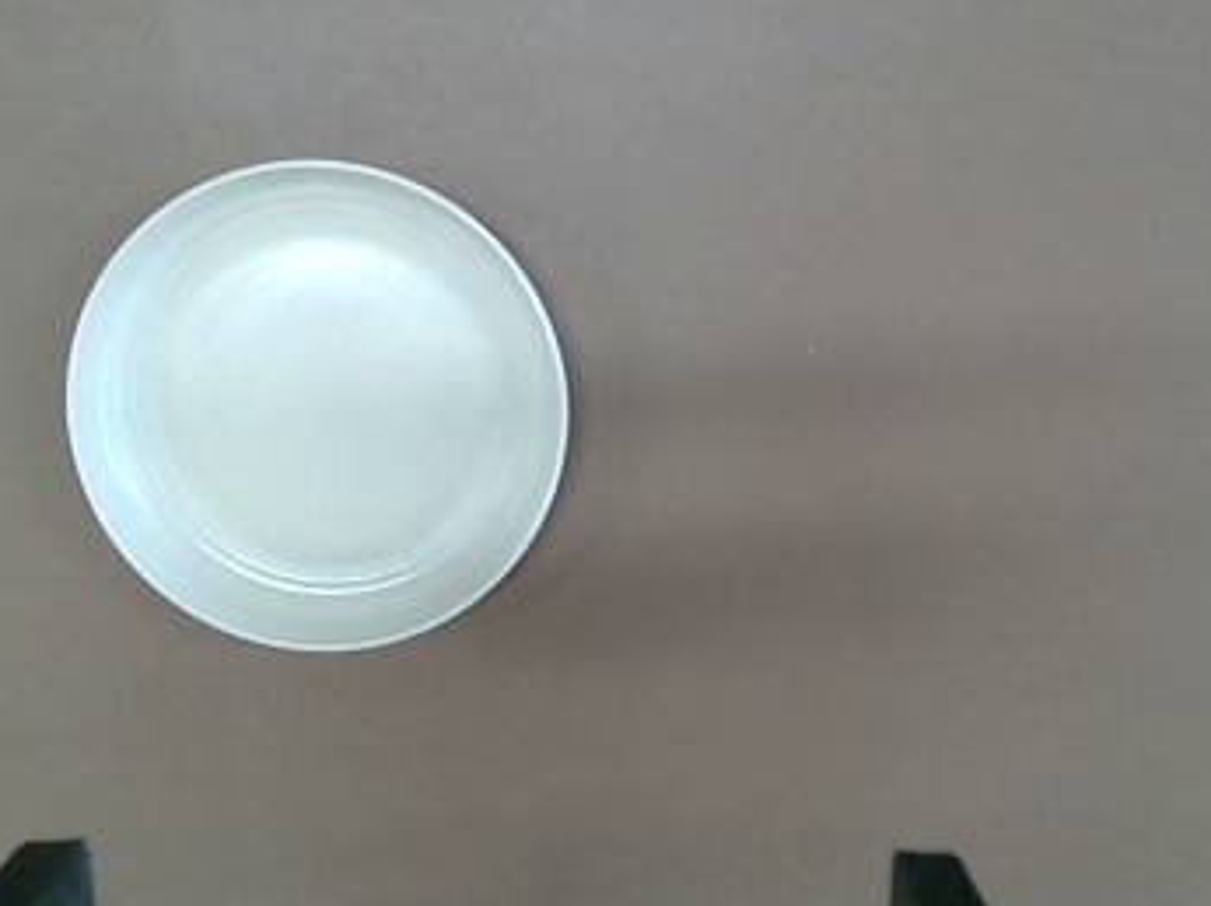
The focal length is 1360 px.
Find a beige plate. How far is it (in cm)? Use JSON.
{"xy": [316, 411], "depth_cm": 55.5}
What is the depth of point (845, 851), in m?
0.591
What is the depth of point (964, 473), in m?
0.564
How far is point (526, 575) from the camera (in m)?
0.571
